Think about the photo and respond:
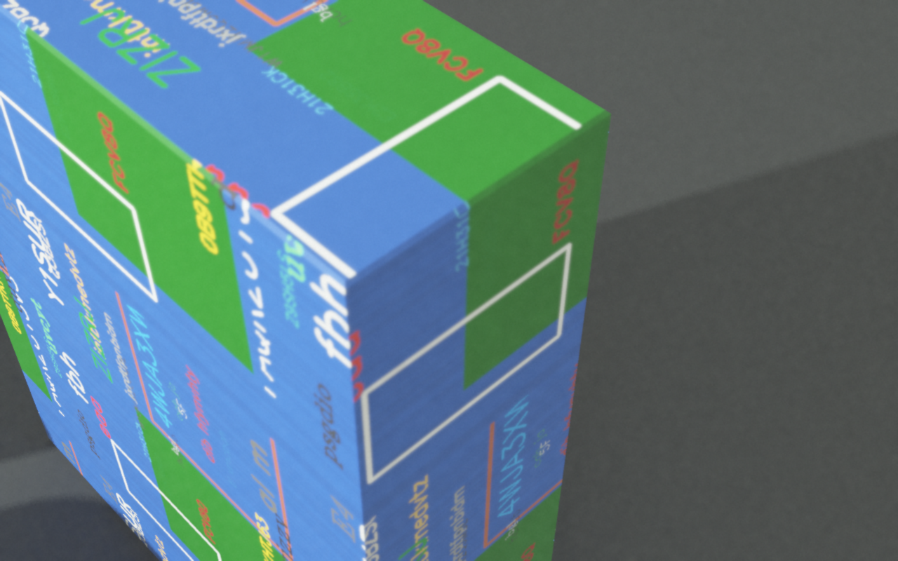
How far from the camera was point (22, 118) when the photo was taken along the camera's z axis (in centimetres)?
24.6

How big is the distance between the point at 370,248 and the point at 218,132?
0.037 m

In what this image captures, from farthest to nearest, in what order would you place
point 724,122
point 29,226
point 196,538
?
1. point 724,122
2. point 196,538
3. point 29,226

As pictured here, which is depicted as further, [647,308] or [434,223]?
[647,308]

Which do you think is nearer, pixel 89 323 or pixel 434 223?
pixel 434 223

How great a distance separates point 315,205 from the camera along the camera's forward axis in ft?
0.611

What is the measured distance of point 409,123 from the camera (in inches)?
7.89

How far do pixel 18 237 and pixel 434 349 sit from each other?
0.142m

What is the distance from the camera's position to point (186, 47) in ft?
0.704

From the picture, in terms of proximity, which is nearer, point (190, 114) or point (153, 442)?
point (190, 114)

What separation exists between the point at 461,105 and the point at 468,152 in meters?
0.012

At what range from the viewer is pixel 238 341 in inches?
8.64

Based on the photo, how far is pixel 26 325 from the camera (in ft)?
1.122

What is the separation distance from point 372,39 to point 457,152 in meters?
0.034

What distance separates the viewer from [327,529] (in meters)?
0.237

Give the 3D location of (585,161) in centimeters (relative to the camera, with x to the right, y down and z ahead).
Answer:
(2.3, -2.0, 20.6)

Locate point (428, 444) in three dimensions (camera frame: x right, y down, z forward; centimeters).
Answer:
(-0.4, 3.0, 22.2)

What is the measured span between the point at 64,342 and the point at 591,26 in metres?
0.336

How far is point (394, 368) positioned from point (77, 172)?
0.275 ft

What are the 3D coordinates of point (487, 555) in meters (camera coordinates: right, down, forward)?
(0.009, 0.062, 0.274)

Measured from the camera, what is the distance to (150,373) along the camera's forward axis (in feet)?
0.896

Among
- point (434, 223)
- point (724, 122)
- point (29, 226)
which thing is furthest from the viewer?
point (724, 122)

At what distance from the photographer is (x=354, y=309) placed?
18.0 cm
